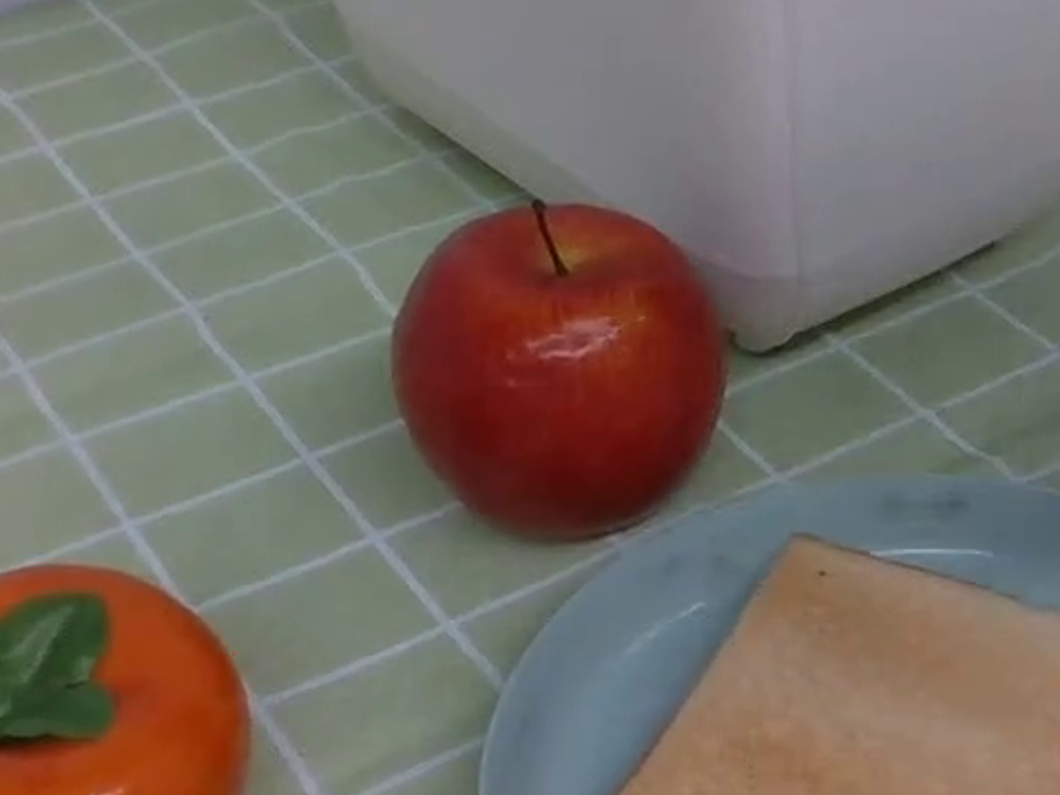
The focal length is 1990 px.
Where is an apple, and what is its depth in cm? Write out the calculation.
Pixel: (560, 331)
Endpoints: (558, 204), (558, 539)
Size in pixels = 539 - 204 = 335 px
True size: about 7.9 cm
Depth = focal length * true size / size in pixels = 1990 * 7.9 / 335 = 46.9 cm
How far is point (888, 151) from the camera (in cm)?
50.7
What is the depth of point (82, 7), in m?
0.721
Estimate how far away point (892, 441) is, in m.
0.540
